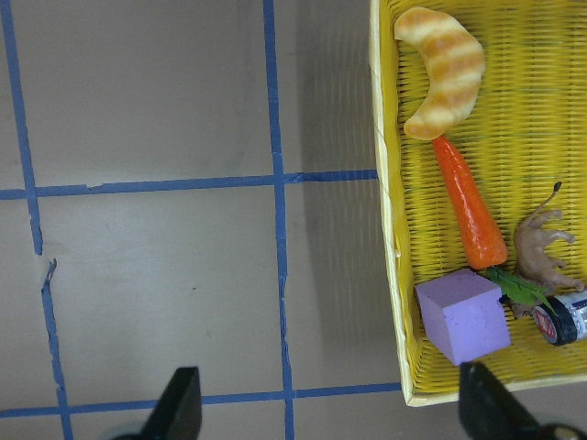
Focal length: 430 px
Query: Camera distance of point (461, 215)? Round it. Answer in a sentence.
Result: Point (461, 215) appears at a camera distance of 16 inches.
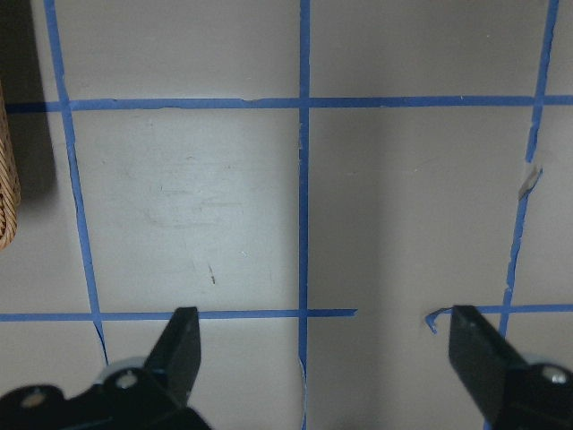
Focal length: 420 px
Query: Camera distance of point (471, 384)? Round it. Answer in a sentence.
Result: Point (471, 384) appears at a camera distance of 5 inches.
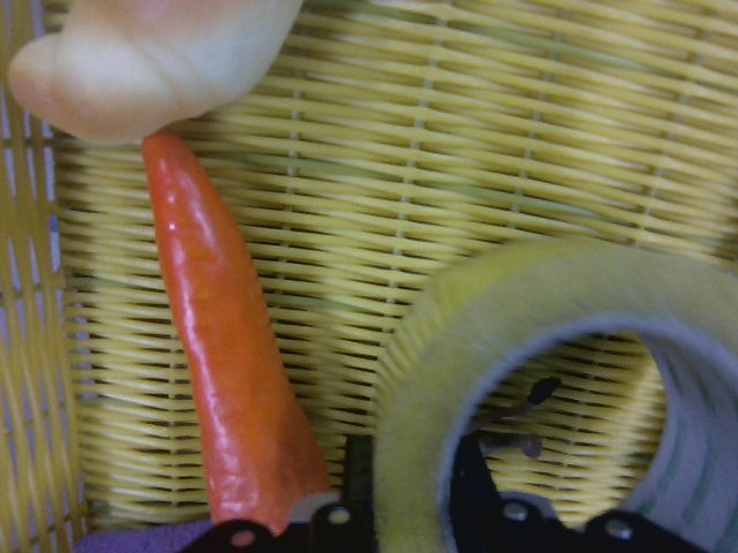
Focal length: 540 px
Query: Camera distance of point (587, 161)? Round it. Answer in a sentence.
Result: Point (587, 161) appears at a camera distance of 6 inches.
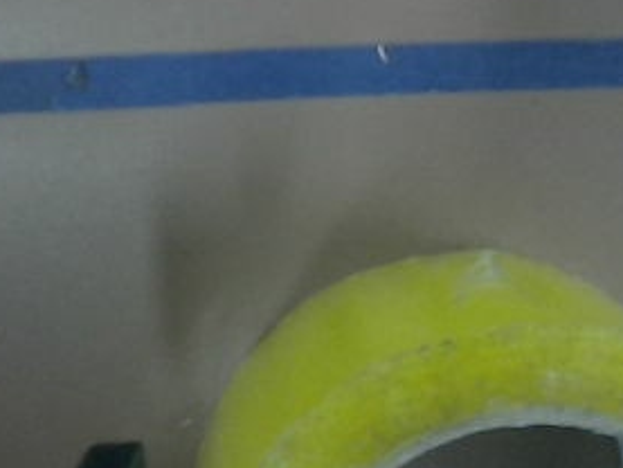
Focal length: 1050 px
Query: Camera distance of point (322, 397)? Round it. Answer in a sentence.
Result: Point (322, 397) appears at a camera distance of 7 inches.
